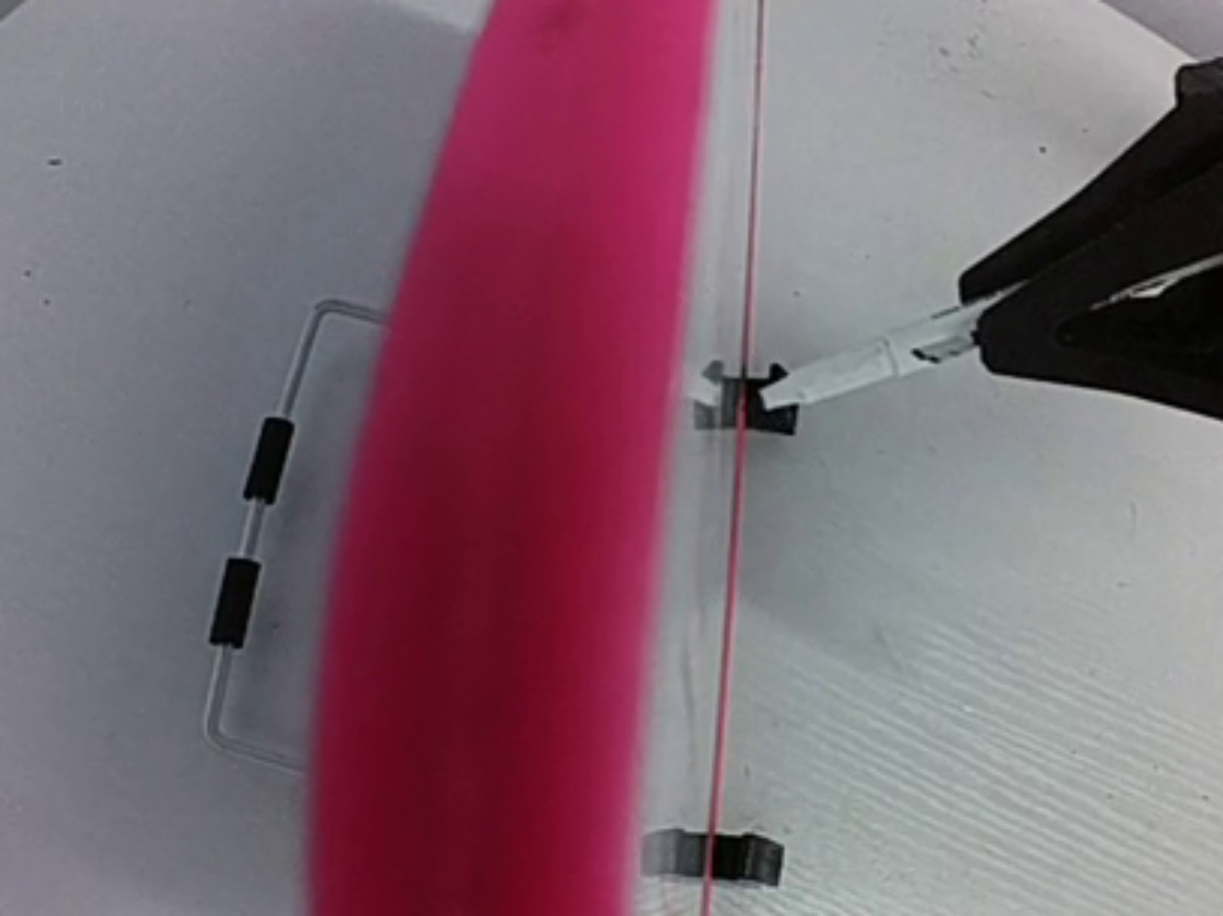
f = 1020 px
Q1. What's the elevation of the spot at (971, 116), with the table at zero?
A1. 0 cm

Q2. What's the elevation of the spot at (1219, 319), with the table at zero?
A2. 17 cm

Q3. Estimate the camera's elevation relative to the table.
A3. 30 cm

